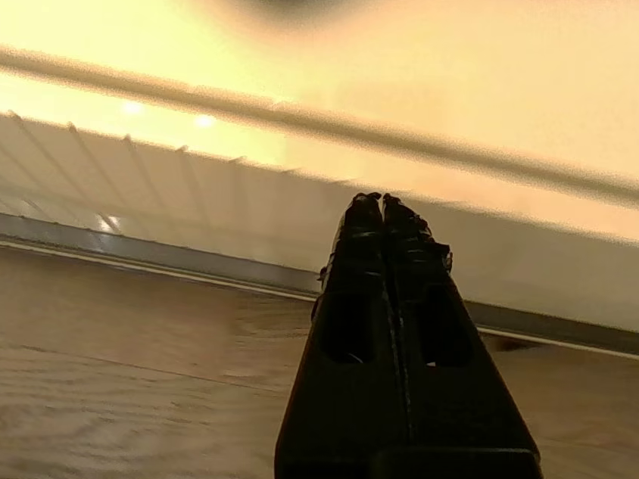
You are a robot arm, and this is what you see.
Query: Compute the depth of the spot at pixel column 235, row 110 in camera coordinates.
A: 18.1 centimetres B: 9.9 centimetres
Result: A
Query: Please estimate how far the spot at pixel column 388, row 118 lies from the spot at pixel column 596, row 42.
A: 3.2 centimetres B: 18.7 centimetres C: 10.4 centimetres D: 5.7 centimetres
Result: C
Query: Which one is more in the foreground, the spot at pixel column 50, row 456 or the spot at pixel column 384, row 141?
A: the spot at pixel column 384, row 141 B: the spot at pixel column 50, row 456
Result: A
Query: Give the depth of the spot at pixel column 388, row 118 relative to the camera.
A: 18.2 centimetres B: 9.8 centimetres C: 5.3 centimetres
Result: A
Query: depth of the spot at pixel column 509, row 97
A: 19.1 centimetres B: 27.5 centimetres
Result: A
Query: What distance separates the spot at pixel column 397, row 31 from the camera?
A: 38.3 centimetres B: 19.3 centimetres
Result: B
